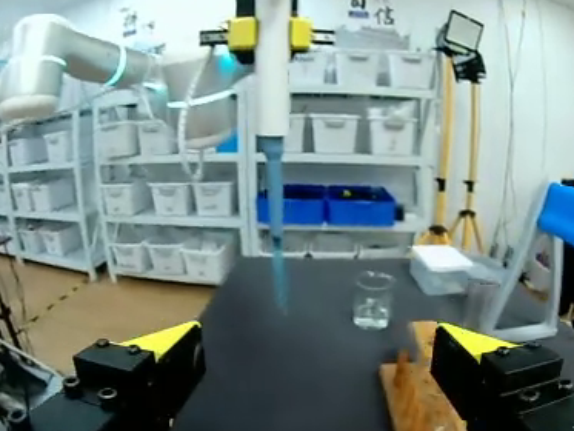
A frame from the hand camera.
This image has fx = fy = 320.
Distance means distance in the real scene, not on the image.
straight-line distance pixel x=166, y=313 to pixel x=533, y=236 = 204 cm
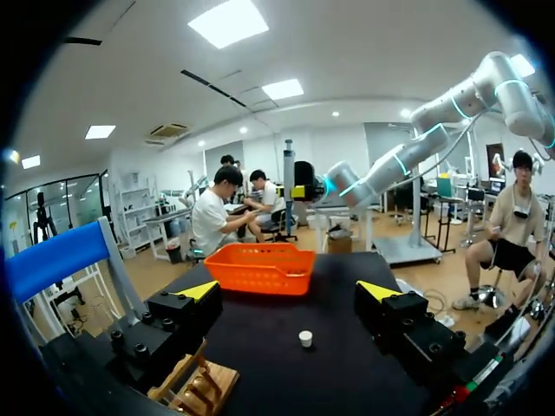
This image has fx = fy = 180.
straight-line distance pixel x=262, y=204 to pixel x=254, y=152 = 324 cm
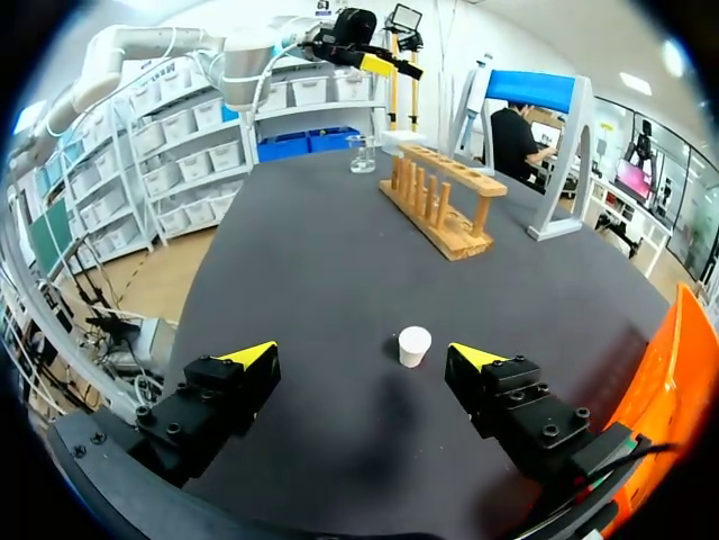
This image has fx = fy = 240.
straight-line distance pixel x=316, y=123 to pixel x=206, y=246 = 160 cm
